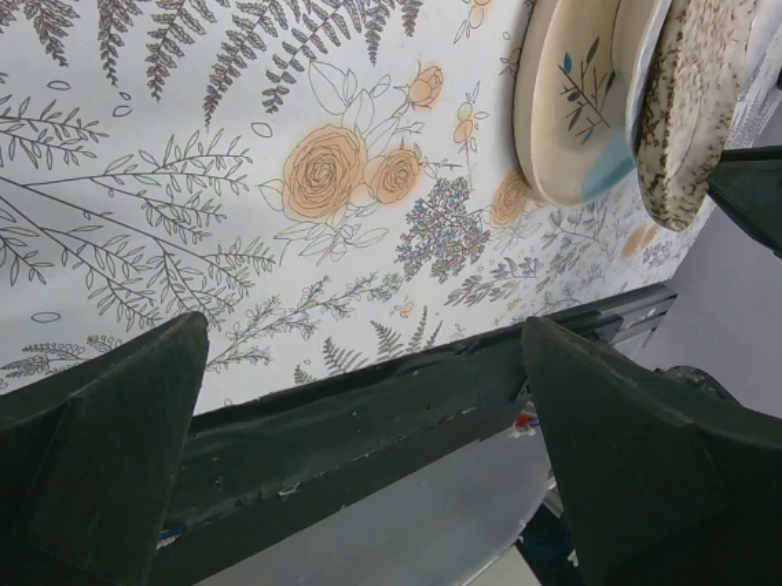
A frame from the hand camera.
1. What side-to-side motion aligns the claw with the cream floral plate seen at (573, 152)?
Right: 122 millimetres
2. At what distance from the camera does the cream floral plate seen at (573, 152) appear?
317 millimetres
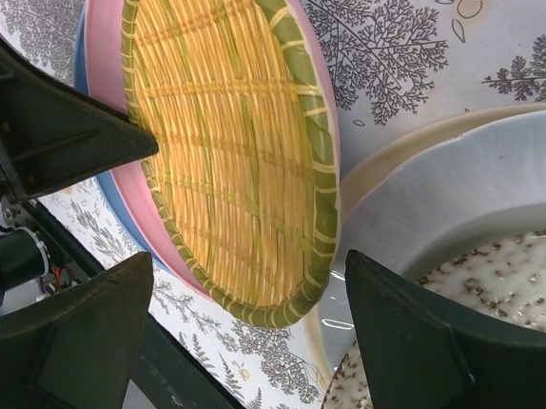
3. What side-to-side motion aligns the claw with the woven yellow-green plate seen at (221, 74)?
Left: 13 millimetres
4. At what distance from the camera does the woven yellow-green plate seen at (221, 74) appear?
168 millimetres
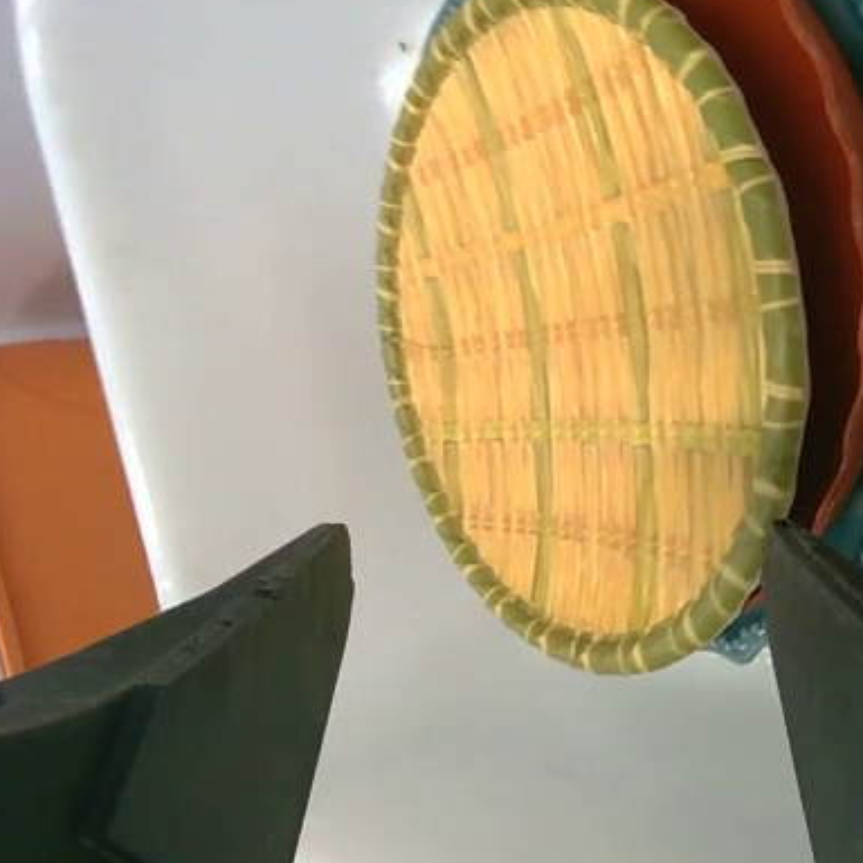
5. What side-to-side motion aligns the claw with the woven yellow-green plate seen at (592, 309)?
Right: 8 millimetres
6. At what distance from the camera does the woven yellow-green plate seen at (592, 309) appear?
229 millimetres
